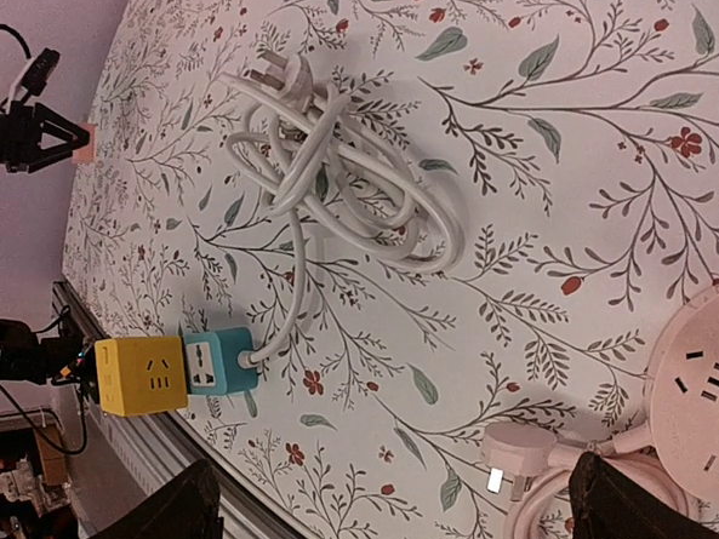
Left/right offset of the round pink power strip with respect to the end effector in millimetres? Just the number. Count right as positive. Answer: 131
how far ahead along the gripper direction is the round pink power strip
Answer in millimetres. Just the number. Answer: 34
